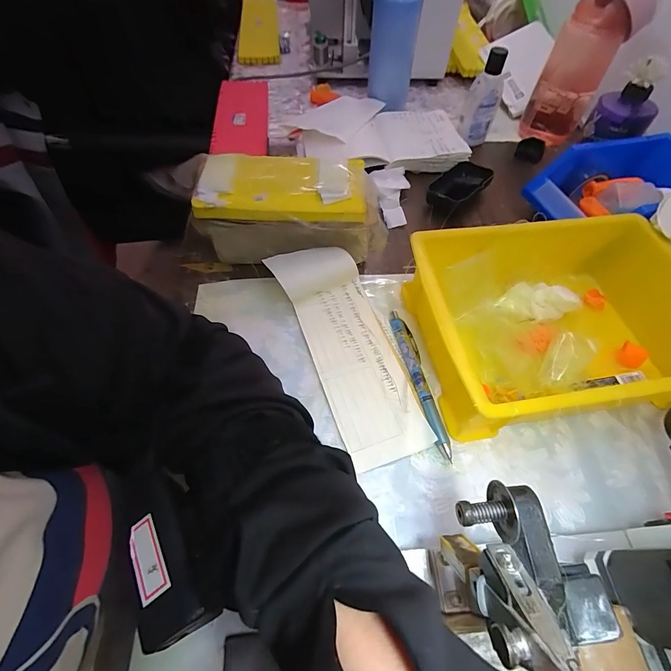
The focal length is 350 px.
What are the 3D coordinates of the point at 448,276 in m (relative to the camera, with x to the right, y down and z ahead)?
(0.105, -0.054, 0.322)

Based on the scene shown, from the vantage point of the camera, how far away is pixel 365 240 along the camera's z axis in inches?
14.23

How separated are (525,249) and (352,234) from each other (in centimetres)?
16.8

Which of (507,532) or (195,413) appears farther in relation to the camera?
(195,413)

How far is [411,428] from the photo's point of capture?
282 millimetres

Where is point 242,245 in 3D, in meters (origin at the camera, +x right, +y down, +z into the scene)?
(-0.096, -0.093, 0.363)

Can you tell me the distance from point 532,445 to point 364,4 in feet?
2.558

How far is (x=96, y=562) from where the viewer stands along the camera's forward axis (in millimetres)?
186

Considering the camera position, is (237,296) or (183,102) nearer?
(237,296)

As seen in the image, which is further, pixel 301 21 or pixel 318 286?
pixel 301 21

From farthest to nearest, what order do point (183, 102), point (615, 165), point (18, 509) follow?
point (183, 102) > point (615, 165) > point (18, 509)

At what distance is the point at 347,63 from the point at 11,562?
2.519 ft

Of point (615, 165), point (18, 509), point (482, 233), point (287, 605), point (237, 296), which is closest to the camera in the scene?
point (287, 605)

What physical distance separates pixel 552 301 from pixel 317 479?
0.310 m

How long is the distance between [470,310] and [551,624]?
0.265 m

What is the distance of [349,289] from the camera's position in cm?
36.0

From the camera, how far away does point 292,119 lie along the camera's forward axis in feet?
1.994

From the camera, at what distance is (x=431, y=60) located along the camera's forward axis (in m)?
0.622

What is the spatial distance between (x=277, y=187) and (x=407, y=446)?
0.839 ft

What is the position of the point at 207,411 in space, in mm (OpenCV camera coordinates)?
(-63, 38, 171)

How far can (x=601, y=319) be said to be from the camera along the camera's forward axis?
1.157 ft

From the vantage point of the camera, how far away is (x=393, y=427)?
0.285 metres

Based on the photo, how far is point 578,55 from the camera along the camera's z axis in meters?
0.473
